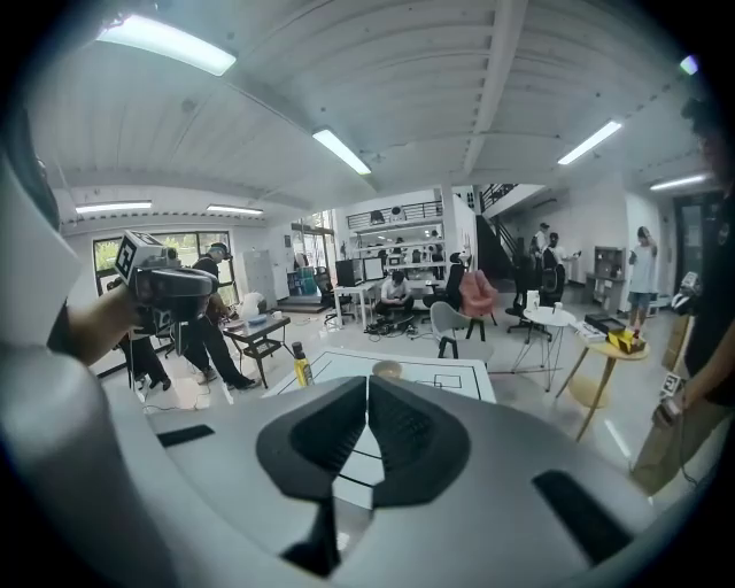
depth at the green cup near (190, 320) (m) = Not visible.
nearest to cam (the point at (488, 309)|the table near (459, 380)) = table near (459, 380)
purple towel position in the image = Can't see any purple towel.
